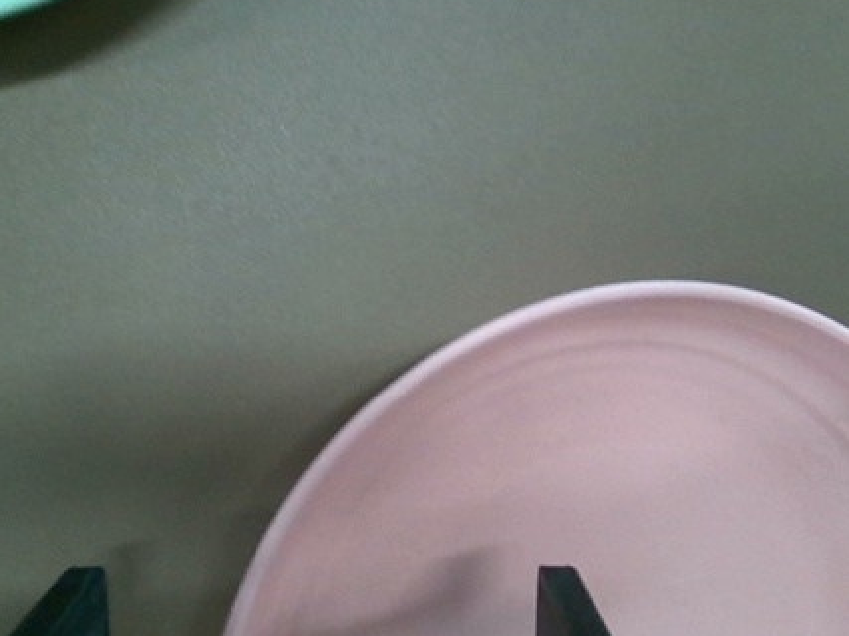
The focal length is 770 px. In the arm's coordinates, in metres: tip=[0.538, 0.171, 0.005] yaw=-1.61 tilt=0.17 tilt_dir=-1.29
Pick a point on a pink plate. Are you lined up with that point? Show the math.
Pink plate: at (774, 515)
Spot straight below the gripper: (321, 577)
Error right in the picture ≈ 0.117 m
Error up in the picture ≈ 0.003 m
Picture right, in the arm's axes = (cos(yaw), sin(yaw)) = (cos(-1.61), sin(-1.61)) = (-0.039, -0.999)
Picture up, in the arm's axes = (-sin(yaw), cos(yaw)) = (0.999, -0.039)
Move = error right × picture right + error up × picture up = 0.117 × (-0.039, -0.999) + 0.003 × (0.999, -0.039) = (-0.002, -0.117) m
New position = tip + move = (0.538, 0.171) + (-0.002, -0.117) = (0.536, 0.054) m
Length of the move = √((-0.002)² + (-0.117)²) = 0.117 m
Lined up (within 0.02 m)? 0.117 ≥ 0.02, so no
